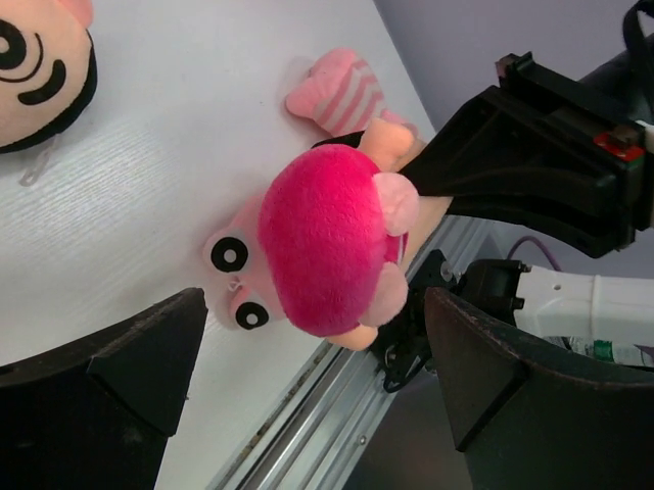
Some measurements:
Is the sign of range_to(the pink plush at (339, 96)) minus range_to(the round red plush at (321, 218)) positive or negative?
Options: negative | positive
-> positive
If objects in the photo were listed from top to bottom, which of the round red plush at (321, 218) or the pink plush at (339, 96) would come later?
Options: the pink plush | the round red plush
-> the round red plush
